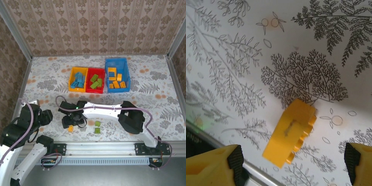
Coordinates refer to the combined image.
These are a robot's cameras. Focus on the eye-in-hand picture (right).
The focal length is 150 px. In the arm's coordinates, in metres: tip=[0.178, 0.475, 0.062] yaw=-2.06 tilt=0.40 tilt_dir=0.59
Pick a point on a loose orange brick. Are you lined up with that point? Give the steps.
Loose orange brick: at (290, 132)
Spot straight below the gripper: (300, 137)
Error right in the picture ≈ -0.008 m
Error up in the picture ≈ 0.004 m
Picture right, in the arm's axes = (cos(yaw), sin(yaw)) = (cos(-2.06), sin(-2.06)) = (-0.470, -0.883)
Picture up, in the arm's axes = (-sin(yaw), cos(yaw)) = (0.883, -0.470)
Move = error right × picture right + error up × picture up = -0.008 × (-0.470, -0.883) + 0.004 × (0.883, -0.470) = (0.007, 0.005) m
Target = tip + move = (0.178, 0.475) + (0.007, 0.005) = (0.185, 0.480) m
Distance to move = √(0.007² + 0.005²) = 0.009 m
Lined up (within 0.02 m)? 0.009 < 0.02, so yes
